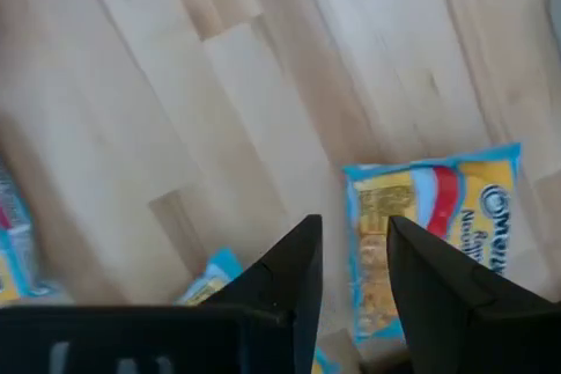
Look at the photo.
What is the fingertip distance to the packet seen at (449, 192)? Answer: 13.6 cm
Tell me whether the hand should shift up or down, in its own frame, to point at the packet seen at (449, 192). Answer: down
